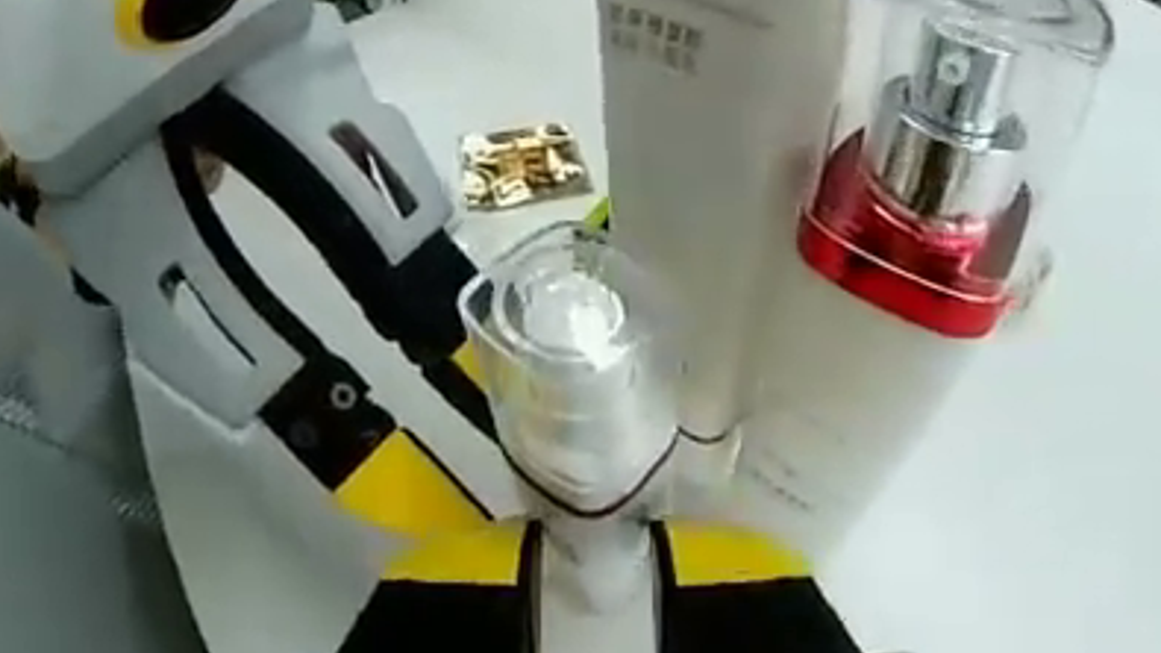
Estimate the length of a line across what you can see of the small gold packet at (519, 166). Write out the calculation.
True size ≈ 6.2 cm
Opposite edges: (463, 175), (579, 158)
Size in the image = sqrt((579 - 463)^2 + (175 - 158)^2) = 117 px
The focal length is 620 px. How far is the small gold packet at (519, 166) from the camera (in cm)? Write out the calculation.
Distance from the camera = focal length * true size / size in the image = 620 * 6.2 / 117 = 32.9 cm
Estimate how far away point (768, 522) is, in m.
0.149
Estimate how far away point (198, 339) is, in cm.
10.5
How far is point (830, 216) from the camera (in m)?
0.092
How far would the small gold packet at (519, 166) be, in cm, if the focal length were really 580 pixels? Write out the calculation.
Distance from the camera = focal length * true size / size in the image = 580 * 6.2 / 117 = 30.7 cm
